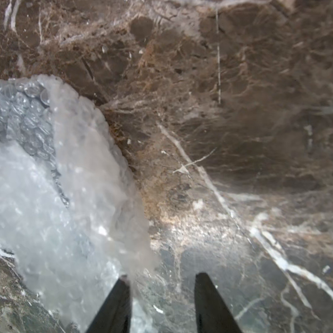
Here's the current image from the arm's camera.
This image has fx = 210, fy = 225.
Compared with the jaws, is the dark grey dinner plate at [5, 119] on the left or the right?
Left

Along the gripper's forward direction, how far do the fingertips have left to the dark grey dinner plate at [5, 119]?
7.4cm

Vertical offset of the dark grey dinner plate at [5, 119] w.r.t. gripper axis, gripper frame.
Up 5.3cm

